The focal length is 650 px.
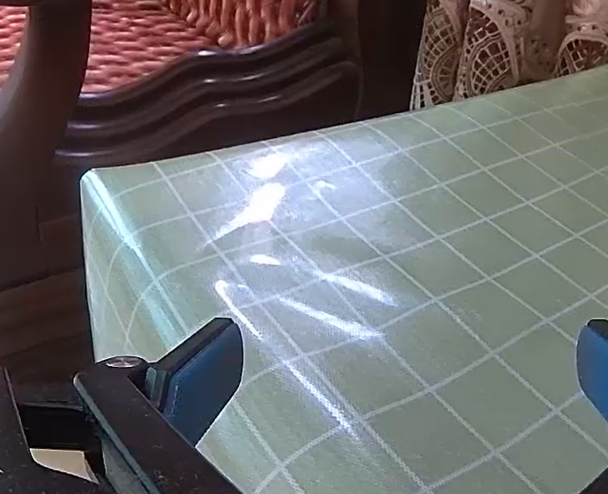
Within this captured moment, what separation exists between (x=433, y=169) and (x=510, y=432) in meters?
0.18

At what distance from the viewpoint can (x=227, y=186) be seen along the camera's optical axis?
0.34 metres

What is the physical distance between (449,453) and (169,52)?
31.64 inches

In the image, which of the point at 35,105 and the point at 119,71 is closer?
the point at 35,105

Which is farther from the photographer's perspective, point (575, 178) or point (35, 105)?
point (35, 105)

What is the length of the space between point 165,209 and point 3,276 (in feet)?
1.39

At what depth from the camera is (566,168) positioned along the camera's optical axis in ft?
1.24

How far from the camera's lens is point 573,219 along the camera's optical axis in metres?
0.33

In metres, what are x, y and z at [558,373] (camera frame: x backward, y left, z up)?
(-0.244, -0.100, -0.053)

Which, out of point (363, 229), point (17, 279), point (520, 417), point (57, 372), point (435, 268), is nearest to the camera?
point (520, 417)

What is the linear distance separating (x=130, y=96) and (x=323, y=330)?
19.07 inches

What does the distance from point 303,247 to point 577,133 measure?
23.2 cm

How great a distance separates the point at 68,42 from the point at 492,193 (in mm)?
422

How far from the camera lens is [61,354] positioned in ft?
2.40

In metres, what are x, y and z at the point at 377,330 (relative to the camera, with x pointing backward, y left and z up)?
(-0.263, -0.029, -0.034)

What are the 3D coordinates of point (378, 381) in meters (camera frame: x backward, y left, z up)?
(-0.241, -0.027, -0.051)

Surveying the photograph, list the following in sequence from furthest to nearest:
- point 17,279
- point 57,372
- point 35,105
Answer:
point 57,372, point 17,279, point 35,105

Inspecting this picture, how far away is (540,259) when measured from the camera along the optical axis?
0.30 metres

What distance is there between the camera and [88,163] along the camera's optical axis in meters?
0.63

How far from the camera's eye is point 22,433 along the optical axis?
0.261 feet

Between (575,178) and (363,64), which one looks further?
(363,64)

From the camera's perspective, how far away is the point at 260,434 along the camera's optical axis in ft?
0.73

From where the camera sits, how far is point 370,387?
23.9cm
